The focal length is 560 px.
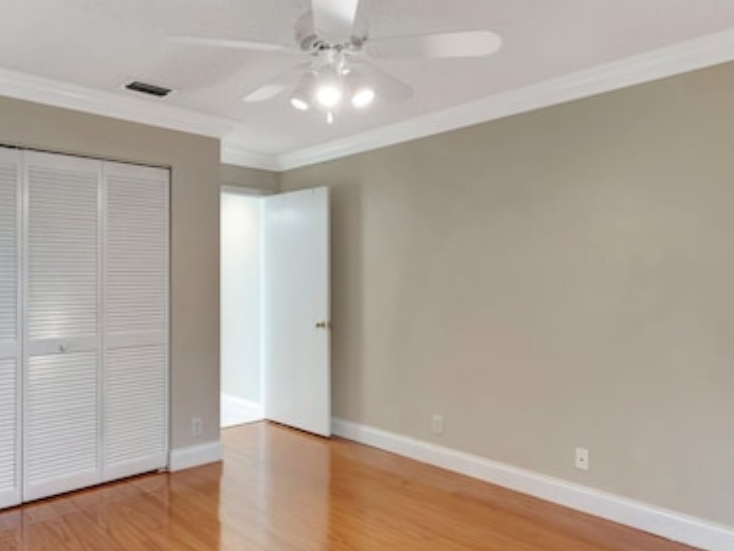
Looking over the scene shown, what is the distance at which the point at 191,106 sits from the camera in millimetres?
3563

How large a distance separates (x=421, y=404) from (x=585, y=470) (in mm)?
1174

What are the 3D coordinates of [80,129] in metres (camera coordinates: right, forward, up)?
(-1.74, 3.23, 0.88)

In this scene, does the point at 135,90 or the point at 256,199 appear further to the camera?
the point at 256,199

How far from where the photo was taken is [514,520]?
3110mm

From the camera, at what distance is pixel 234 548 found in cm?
263

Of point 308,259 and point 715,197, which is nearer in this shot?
point 715,197

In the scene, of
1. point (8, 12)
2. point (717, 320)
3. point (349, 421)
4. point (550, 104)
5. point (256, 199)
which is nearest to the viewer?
point (8, 12)

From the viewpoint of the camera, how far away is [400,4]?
230cm

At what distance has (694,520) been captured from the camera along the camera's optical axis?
291 centimetres

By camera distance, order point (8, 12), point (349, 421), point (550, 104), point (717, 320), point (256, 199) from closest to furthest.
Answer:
point (8, 12)
point (717, 320)
point (550, 104)
point (349, 421)
point (256, 199)

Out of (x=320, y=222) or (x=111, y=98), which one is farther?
(x=320, y=222)

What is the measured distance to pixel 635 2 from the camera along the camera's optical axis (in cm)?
245

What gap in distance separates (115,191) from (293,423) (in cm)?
252

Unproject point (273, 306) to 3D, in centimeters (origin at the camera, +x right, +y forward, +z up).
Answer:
(-88, 505, -29)

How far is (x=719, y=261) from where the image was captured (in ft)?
9.43

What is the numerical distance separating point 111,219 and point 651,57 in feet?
10.3

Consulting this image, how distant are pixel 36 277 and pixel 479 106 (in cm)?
292

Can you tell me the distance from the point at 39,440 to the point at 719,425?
3.60m

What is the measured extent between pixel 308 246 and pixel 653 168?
8.47ft

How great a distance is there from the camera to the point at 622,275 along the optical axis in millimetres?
3182

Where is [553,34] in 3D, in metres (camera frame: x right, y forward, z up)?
(0.84, 2.71, 1.11)

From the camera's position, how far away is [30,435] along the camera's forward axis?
3.02 meters
